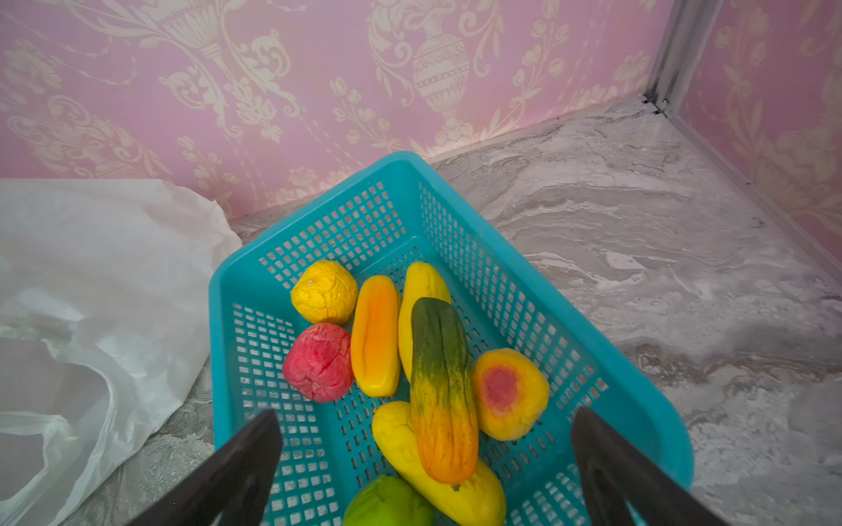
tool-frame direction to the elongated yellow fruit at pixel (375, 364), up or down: Down.
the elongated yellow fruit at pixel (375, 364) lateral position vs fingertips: Left 0.05 m.
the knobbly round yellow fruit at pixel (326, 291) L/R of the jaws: Left.
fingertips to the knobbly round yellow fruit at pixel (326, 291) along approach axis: 0.22 m.
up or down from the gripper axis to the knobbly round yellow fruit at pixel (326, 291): Down.
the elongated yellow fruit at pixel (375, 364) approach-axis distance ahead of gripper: 0.15 m.
